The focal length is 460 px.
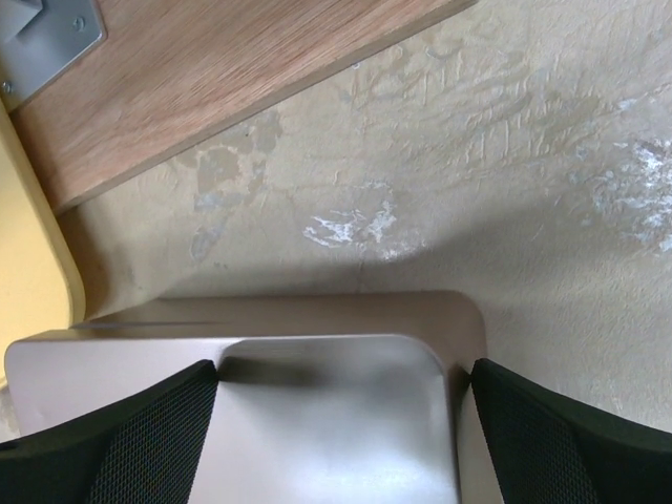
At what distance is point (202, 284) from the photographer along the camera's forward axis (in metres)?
0.25

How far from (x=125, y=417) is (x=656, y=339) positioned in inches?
6.56

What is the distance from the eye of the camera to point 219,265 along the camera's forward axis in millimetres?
241

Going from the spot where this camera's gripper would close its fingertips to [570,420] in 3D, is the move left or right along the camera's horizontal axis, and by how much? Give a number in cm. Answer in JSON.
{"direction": "right", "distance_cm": 4.2}

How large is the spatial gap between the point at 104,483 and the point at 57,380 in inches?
5.19

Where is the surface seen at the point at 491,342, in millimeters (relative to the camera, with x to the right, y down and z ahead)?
(63, 37, 181)

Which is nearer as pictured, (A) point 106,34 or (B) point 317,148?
(B) point 317,148

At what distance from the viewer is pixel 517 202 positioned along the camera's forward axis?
0.553 feet

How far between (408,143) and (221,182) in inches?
3.94

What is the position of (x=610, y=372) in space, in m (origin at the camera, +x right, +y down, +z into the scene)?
(0.101, 0.044, 0.162)

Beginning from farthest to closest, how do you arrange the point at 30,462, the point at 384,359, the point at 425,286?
the point at 425,286
the point at 384,359
the point at 30,462

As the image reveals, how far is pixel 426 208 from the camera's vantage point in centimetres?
18.5

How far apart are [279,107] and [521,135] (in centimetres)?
10.6

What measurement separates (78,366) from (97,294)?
4.81 inches

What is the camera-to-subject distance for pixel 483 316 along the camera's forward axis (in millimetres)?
181

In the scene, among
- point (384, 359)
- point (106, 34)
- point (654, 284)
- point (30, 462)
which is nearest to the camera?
point (30, 462)

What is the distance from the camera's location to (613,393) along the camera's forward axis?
0.534ft

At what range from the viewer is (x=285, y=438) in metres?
0.14

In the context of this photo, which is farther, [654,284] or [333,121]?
[333,121]

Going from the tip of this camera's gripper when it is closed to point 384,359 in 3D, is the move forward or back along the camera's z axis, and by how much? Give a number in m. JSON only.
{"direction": "back", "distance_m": 0.018}

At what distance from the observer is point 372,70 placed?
0.19m

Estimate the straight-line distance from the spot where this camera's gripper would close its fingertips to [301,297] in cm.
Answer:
7.5

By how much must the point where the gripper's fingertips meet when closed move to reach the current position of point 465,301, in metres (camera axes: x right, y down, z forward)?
(0.049, -0.018, 0.033)

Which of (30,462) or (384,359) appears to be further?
(384,359)

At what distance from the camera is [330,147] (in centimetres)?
20.1

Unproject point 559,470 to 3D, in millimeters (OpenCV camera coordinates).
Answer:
(43, 43, 86)
